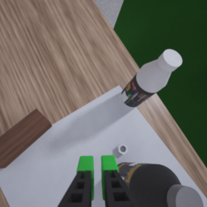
Measured from the camera, the block at pixel (17, 139) is 23 centimeters away.
The distance between the lens and the nut at pixel (124, 147) is 30 centimeters.
The 3D distance between the bottle at pixel (157, 186) and the nut at pixel (124, 147) comes to 13 centimeters.
As far as I can tell, the bottle at pixel (157, 186) is 16 centimeters from the camera.
